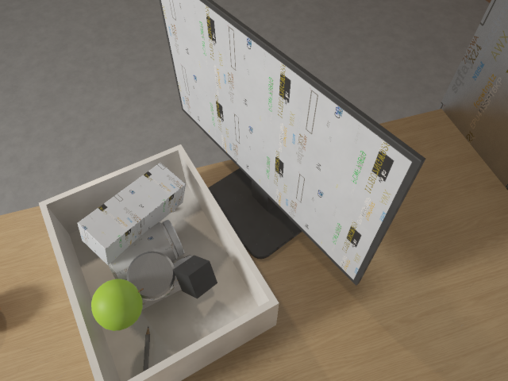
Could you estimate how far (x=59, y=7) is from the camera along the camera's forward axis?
2.902 metres

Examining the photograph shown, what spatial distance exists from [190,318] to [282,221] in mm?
277

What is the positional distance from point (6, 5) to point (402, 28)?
109.50 inches

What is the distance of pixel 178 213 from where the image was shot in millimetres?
909

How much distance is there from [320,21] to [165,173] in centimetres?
236.1

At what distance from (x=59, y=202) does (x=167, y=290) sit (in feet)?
0.934

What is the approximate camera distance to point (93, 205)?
854 mm

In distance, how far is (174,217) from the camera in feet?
2.967

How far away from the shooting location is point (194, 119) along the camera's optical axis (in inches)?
36.87

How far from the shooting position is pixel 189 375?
0.716 metres

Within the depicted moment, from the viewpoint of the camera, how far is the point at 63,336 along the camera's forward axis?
0.761m

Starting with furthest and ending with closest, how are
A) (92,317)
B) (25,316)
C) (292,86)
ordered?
(25,316), (92,317), (292,86)

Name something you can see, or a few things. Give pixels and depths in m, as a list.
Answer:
- box [132, 213]: 0.735 m
- pencil [147, 350]: 0.735 m

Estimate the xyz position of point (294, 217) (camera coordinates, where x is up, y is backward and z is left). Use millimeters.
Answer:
(-52, -774, -78)

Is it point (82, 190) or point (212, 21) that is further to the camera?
point (82, 190)

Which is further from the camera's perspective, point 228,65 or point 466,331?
point 466,331

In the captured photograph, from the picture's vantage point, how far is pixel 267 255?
0.844 m

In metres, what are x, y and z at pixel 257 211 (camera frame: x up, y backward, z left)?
(-0.047, -0.903, -0.008)
